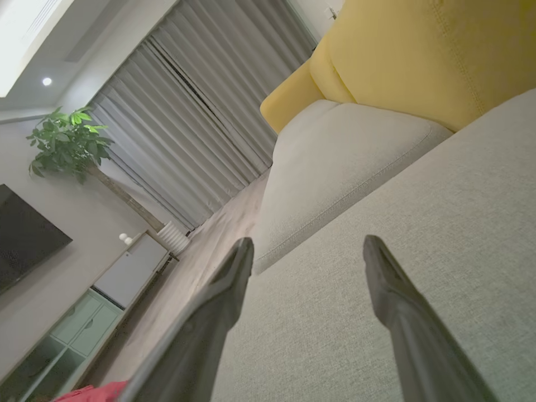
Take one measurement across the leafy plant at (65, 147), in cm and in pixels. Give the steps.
True size ≈ 76.1 cm
Opposite edges: (35, 174), (95, 123)
Size in pixels = √((95 − 35)² + (174 − 123)²) = 79 px
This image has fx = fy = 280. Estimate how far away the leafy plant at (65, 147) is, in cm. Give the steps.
Distance = focal length × true size ÷ size in pixels = 280 × 76.1 ÷ 79 = 269.7 cm
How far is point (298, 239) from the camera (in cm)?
62.9
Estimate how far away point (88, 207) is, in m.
2.849
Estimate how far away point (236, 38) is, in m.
3.067
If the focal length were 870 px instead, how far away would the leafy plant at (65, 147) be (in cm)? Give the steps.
Distance = focal length × true size ÷ size in pixels = 870 × 76.1 ÷ 79 = 838.1 cm
